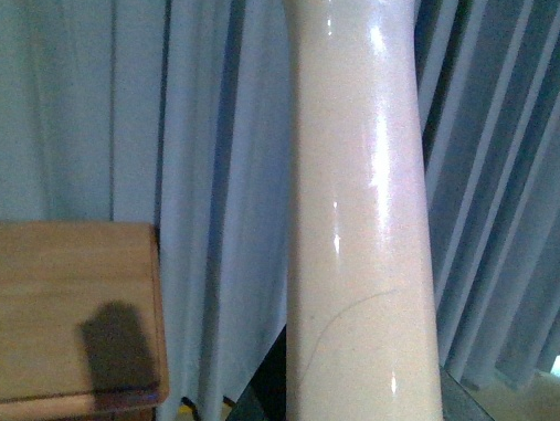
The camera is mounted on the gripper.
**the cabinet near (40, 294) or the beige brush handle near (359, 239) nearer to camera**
The beige brush handle.

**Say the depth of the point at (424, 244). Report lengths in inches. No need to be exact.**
3 inches.

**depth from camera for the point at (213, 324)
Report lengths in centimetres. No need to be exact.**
93 centimetres.

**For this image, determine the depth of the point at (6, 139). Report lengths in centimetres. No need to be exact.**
70 centimetres.

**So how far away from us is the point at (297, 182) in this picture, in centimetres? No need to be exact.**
8 centimetres.

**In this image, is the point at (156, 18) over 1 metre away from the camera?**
No.

